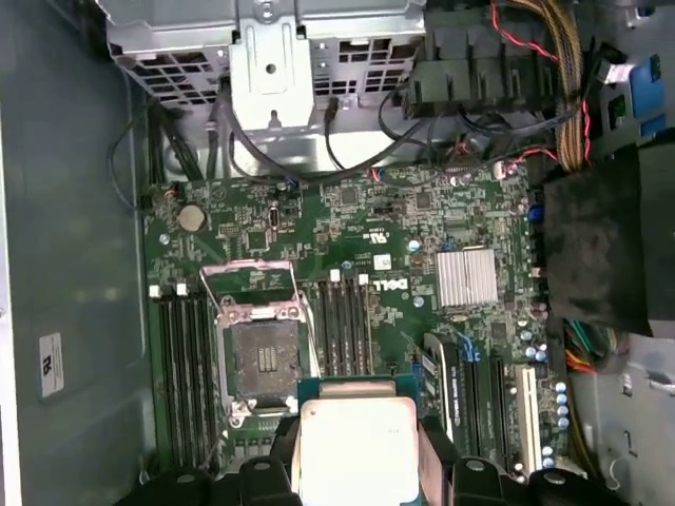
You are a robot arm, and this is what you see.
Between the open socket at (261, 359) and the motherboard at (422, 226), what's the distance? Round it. Approximately 6 in
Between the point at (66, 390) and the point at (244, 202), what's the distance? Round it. Approximately 7 in
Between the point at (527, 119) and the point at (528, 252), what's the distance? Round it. Approximately 4 in
